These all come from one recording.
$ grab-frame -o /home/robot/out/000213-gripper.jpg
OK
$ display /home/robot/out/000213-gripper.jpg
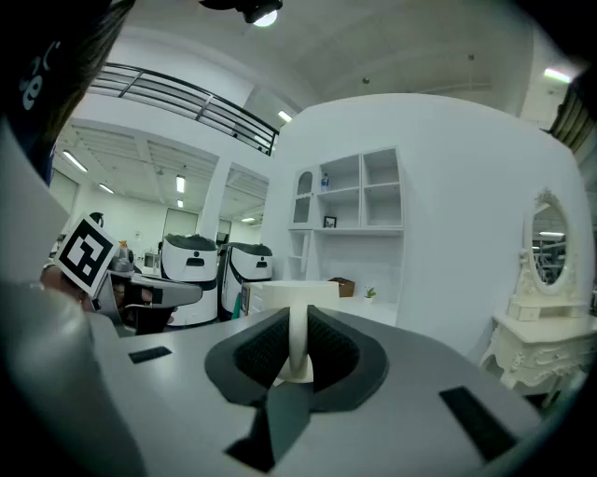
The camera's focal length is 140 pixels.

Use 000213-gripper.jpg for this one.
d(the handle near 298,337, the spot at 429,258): 115 cm
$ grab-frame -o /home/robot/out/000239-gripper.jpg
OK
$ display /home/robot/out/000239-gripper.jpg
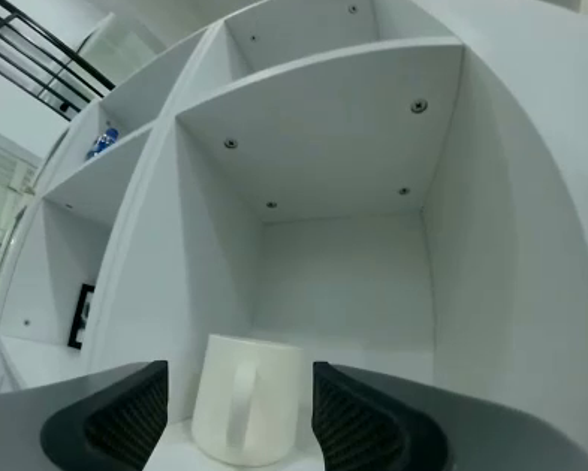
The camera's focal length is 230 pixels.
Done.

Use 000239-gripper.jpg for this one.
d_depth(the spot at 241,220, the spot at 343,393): 24 cm
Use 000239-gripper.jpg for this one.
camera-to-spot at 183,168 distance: 20 cm
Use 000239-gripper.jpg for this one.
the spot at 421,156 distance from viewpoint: 24 cm
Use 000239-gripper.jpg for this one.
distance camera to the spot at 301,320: 31 cm
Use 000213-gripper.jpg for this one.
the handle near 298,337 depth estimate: 9 cm
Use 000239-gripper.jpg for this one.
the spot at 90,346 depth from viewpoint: 11 cm
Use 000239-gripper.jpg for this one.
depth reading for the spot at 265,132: 22 cm
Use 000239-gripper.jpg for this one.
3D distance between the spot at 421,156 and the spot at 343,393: 25 cm
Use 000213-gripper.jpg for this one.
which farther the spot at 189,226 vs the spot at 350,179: the spot at 189,226
